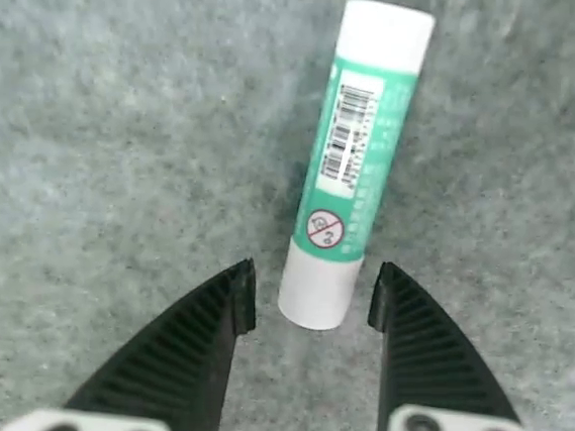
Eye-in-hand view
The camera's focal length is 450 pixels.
Would you say the glue stick at x=356, y=155 lies more than 70 millimetres from where the camera is?

Yep

Would you say the surface at x=442, y=333 lies more than 170 millimetres from where the camera is?

Nope

Would you say the surface at x=142, y=207 lies more than 200 millimetres from where the camera is?

Nope

Would you say the surface at x=96, y=420 lies more than 100 millimetres from where the camera is?

Nope

Would you say the surface at x=385, y=191 lies more than 63 millimetres from where the camera is?

Yep

Would you say the surface at x=133, y=179 lies more than 270 millimetres from where the camera is?

Nope

Please determine how far apart the glue stick at x=356, y=155 and the surface at x=133, y=179 are. Answer in millimeters. Roughly is fine. Just the number.

64

Find the distance between the surface at x=142, y=207 and the surface at x=385, y=191. Answer in millimeters. Roughly is fine. Just the number.

71

